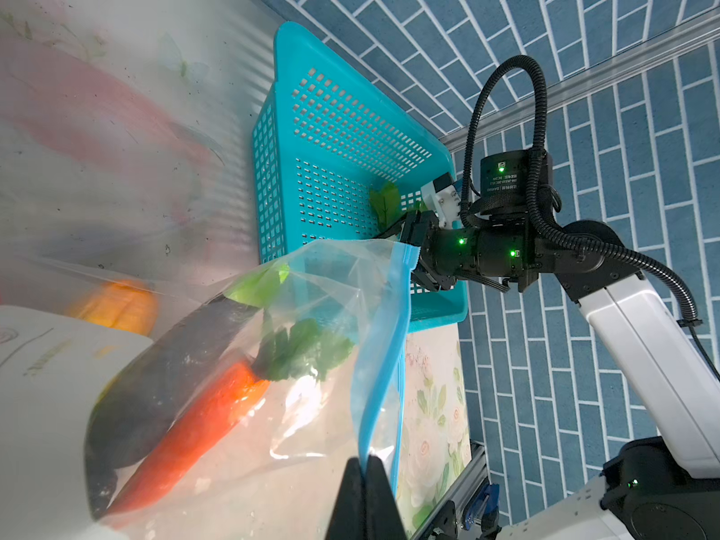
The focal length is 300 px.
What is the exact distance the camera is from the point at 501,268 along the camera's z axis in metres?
0.322

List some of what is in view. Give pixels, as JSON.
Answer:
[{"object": "light-blue zipper", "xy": [380, 355]}]

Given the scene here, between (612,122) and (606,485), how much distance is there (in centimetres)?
61.1

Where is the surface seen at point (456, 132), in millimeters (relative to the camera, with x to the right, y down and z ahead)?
(238, -315, 776)

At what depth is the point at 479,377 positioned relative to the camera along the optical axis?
759 mm

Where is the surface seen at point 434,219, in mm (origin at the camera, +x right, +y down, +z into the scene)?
(92, -55, 376)

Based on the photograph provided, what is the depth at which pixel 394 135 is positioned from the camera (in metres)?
0.428

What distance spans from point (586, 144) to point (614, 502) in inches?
23.97

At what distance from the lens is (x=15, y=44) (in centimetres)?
22.0

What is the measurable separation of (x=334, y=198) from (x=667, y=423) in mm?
425

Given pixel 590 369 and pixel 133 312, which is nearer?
pixel 133 312

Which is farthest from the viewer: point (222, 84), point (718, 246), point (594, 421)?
point (594, 421)

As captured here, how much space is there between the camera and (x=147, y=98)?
0.906 feet

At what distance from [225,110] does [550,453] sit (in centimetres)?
85.1

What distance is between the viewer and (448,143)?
2.615 ft

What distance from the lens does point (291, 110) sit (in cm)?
26.9

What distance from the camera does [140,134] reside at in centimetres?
26.6

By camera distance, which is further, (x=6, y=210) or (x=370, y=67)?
(x=370, y=67)
